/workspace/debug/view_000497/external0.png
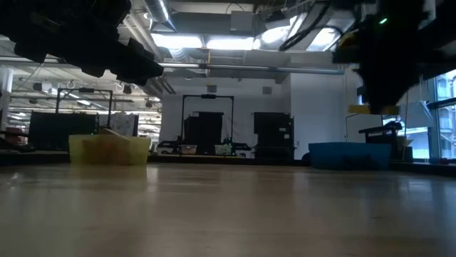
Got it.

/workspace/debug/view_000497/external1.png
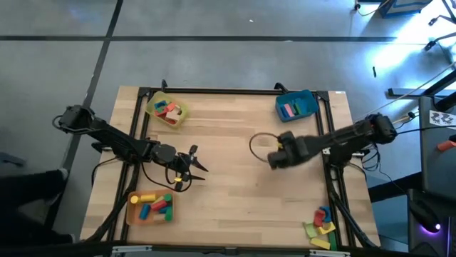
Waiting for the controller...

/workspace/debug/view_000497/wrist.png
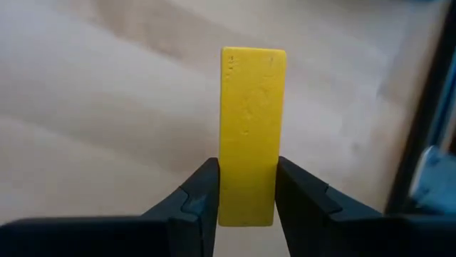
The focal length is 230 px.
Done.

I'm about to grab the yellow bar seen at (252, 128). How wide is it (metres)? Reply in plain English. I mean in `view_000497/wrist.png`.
Looks like 0.024 meters.
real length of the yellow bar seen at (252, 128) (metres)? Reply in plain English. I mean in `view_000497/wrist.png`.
Around 0.072 meters, longest side.
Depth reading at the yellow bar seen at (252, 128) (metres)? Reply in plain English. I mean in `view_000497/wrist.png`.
0.092 meters from the camera.
